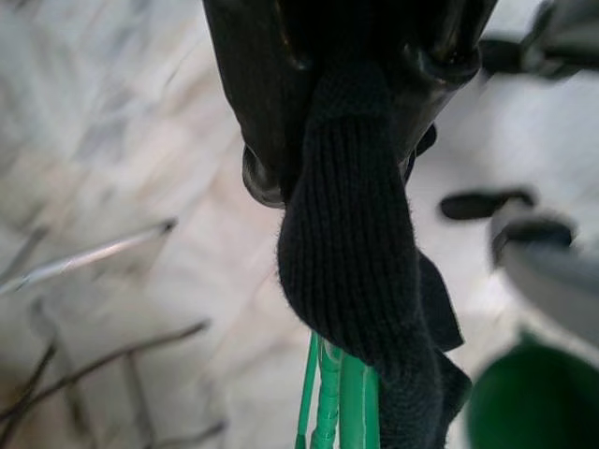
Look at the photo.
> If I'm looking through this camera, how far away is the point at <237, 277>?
~0.969 metres
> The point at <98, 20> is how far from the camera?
~0.837 metres
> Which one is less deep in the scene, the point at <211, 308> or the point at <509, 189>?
the point at <509, 189>
